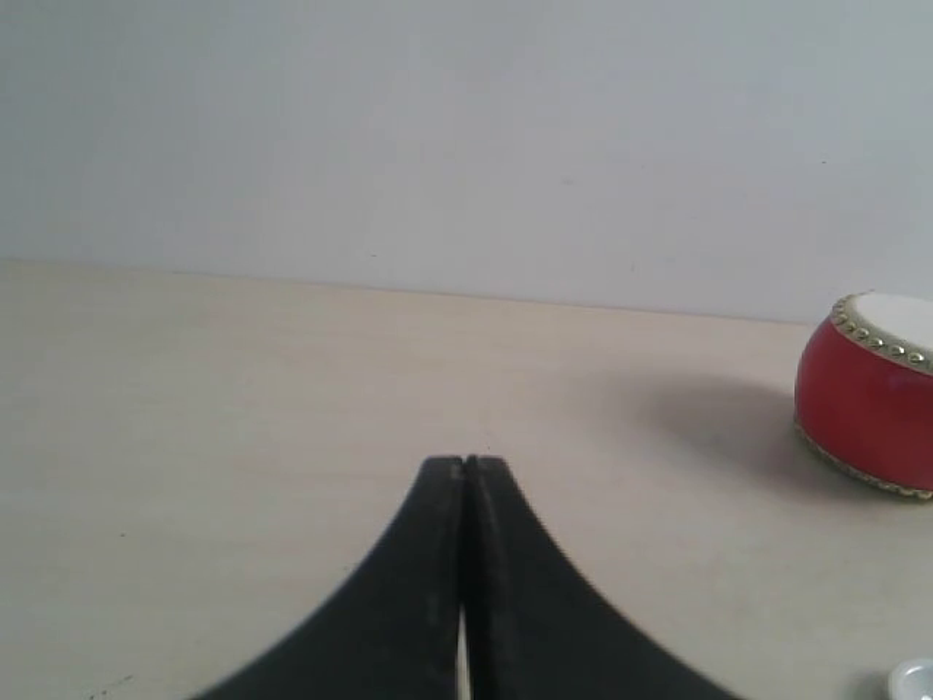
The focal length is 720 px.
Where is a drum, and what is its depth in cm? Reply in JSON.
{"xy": [873, 393], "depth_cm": 46.7}
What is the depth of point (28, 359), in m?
0.53
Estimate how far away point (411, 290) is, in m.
0.71
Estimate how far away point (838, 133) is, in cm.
65.2
